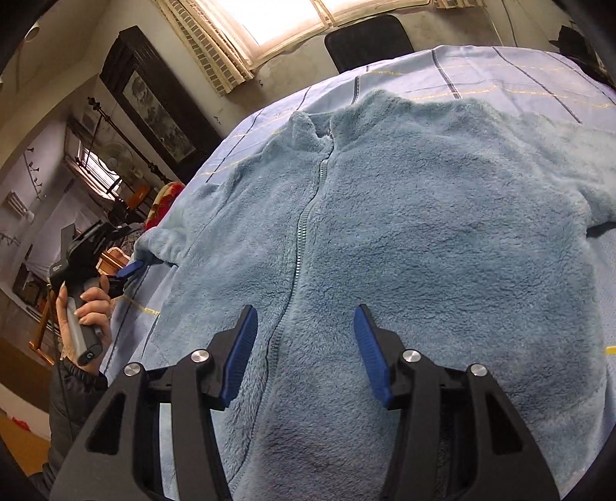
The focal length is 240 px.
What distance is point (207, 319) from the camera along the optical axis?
0.172 m

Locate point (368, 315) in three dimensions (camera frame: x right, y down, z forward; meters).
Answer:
(0.028, 0.028, 0.100)

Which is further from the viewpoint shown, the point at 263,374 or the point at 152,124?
the point at 152,124

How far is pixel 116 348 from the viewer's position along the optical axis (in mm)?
270

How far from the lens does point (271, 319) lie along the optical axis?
0.141 m

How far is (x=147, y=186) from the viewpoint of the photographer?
210.4 cm

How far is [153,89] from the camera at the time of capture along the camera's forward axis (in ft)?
3.623

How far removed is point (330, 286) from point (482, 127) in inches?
7.00

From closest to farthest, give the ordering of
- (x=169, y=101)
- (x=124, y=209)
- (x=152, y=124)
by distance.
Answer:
(x=169, y=101) < (x=152, y=124) < (x=124, y=209)

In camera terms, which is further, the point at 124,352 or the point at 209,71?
the point at 209,71

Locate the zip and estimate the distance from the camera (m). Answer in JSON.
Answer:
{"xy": [303, 227], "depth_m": 0.174}

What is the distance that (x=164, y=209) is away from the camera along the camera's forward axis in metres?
1.330

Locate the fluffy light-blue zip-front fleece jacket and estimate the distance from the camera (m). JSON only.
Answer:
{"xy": [404, 231], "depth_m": 0.125}

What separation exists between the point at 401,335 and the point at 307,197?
13.6cm

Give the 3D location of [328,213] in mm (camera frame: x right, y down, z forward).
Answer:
(16, -28, 168)

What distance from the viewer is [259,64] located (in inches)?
41.98

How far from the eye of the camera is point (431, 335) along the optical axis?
0.288 feet

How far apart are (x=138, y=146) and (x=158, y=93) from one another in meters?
0.663

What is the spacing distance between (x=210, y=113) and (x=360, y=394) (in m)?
1.860
